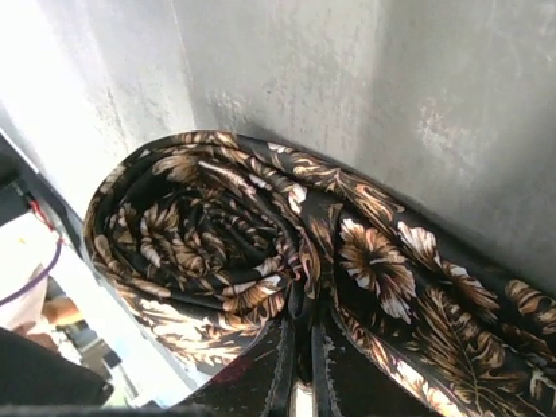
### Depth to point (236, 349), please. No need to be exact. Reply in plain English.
Measured from the camera, point (236, 349) is 5 inches away.

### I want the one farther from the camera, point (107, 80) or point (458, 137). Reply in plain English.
When point (107, 80) and point (458, 137) are compared by camera distance, the farther is point (107, 80).

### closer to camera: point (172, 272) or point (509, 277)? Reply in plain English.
Out of point (172, 272) and point (509, 277), closest to the camera is point (509, 277).

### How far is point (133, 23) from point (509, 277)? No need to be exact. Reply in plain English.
The estimated distance from point (509, 277) to point (133, 23) is 5 inches.

